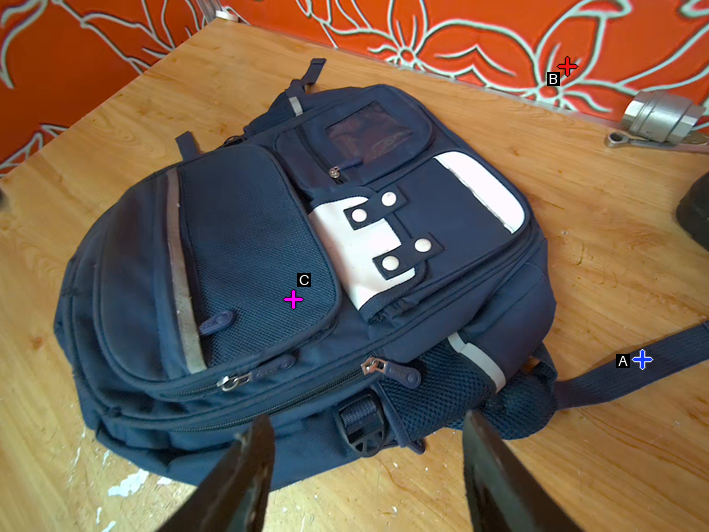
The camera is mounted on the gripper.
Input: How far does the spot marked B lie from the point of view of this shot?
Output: The camera is 37.4 cm from the spot marked B.
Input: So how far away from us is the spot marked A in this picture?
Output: The spot marked A sits about 24.8 cm away.
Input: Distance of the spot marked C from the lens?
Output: Somewhere near 22.3 cm.
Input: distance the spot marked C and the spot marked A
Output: Best guess: 30.0 cm.
